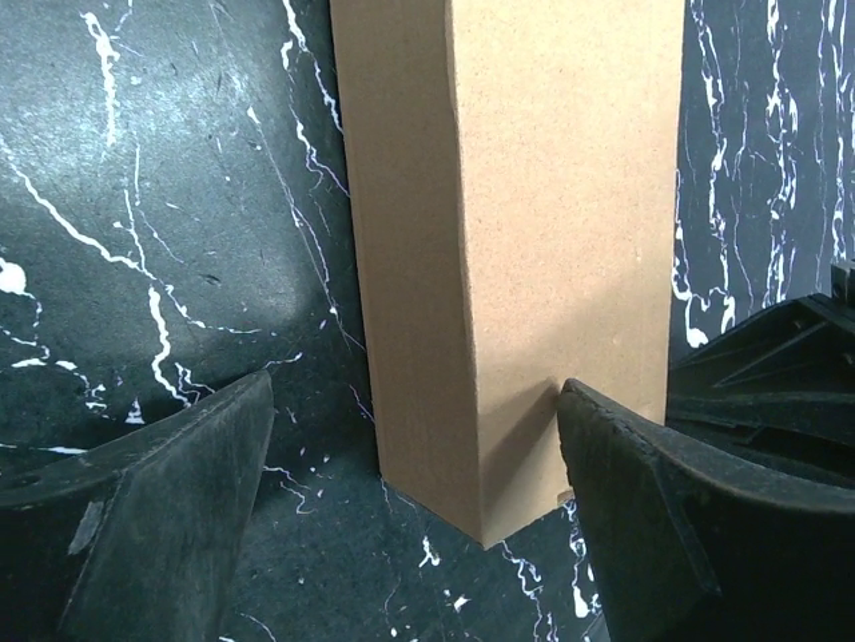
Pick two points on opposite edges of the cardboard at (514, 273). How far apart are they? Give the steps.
Physical size ≈ 10.2 cm
Endpoints: (360, 273), (669, 273)
Apparent size = 669 − 360 = 309 px
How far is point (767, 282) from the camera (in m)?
0.376
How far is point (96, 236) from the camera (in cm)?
12.1
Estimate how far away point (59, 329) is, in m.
0.119
